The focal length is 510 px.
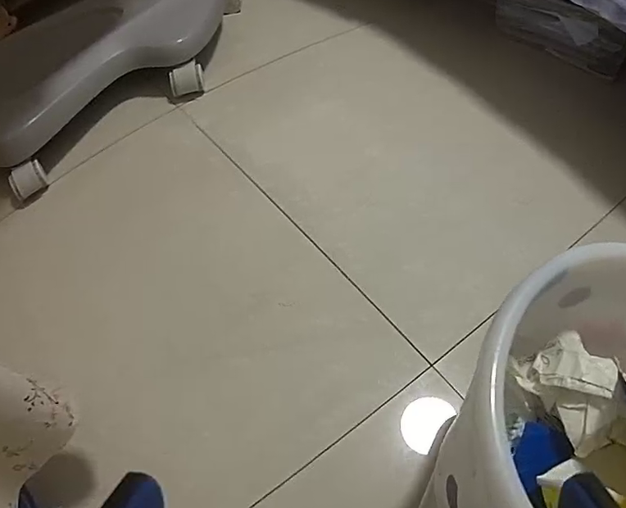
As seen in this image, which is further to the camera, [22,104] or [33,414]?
[22,104]

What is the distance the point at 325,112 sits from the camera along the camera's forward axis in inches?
30.14

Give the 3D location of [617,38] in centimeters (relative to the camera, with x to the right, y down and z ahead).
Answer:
(54.1, -43.0, 75.4)

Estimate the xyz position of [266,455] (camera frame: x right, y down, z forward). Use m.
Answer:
(-0.049, 0.199, 0.476)

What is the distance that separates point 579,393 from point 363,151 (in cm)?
52.8

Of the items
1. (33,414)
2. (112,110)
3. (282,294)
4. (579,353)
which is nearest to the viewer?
(579,353)

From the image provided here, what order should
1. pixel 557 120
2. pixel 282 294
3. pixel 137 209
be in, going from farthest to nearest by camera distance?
pixel 557 120 > pixel 137 209 > pixel 282 294

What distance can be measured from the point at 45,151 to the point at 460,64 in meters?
0.734

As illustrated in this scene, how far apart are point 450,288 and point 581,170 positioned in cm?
31.7

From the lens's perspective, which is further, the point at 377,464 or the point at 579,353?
the point at 377,464

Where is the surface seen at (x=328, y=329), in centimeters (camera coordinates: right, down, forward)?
(1.7, 8.3, 55.3)

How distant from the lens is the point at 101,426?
0.504 meters

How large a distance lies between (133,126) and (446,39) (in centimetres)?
58.6

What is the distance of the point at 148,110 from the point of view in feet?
2.653

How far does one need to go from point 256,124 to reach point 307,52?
0.707ft

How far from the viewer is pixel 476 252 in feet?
1.974

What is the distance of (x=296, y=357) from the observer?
0.536m

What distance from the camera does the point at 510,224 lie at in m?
0.626

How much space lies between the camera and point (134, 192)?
2.292ft

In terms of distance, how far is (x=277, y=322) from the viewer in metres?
0.563

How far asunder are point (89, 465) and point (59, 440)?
0.129 meters

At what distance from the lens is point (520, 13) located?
0.836 metres

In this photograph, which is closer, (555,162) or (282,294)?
(282,294)
